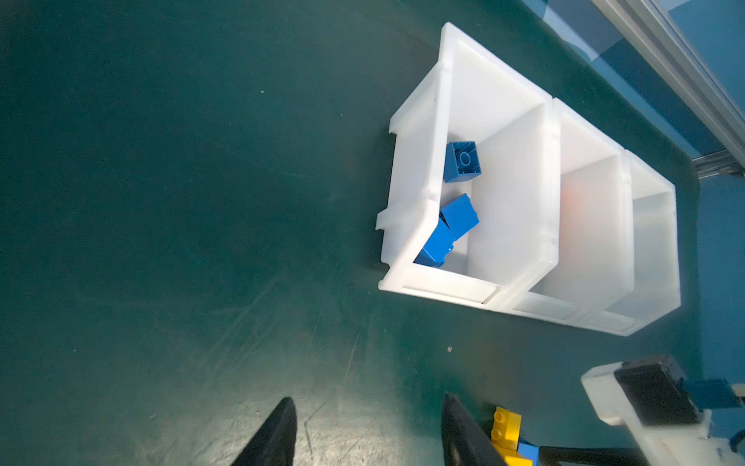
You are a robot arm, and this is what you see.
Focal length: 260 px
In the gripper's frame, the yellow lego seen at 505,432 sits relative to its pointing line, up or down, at one hundred seventy-six millimetres down.
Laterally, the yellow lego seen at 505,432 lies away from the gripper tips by one hundred thirty-six millimetres to the right.
